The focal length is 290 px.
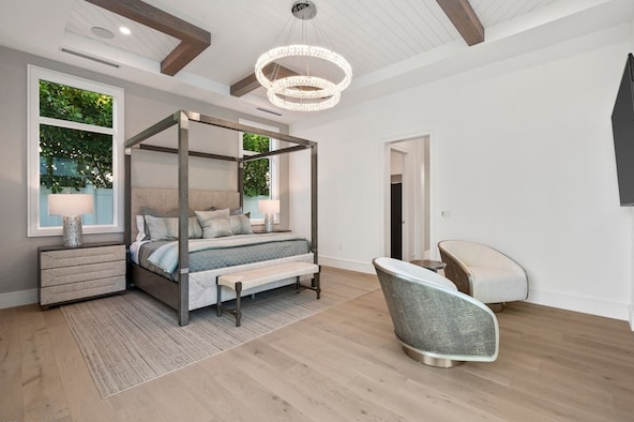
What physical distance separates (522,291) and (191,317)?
3.64 metres

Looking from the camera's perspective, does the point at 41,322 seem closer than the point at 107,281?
Yes

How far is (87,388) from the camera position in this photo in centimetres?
192

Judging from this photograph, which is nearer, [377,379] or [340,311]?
[377,379]

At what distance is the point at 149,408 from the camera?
1.72 m

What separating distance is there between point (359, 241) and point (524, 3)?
3.87 meters

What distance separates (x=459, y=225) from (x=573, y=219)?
1.23 metres

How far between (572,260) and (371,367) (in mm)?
2778

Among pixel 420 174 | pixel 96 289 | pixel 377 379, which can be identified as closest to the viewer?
pixel 377 379

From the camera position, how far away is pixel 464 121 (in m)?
3.98

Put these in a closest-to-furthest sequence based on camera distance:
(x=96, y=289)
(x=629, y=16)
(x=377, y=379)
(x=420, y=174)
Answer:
1. (x=377, y=379)
2. (x=629, y=16)
3. (x=96, y=289)
4. (x=420, y=174)

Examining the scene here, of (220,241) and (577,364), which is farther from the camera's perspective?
(220,241)

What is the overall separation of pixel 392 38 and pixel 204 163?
3715 mm

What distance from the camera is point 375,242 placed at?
16.6ft

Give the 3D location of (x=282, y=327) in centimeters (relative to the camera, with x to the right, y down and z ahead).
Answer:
(-34, 115, 285)

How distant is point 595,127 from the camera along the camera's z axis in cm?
300

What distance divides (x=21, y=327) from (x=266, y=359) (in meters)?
2.55

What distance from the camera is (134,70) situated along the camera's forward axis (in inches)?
160

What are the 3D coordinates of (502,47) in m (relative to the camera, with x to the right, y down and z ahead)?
(2.22, -1.94, 3.34)

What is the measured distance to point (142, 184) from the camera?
181 inches

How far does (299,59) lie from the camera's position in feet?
13.1

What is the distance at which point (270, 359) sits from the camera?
225 centimetres

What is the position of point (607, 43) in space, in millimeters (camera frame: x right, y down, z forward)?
(3099, -1782, 2940)
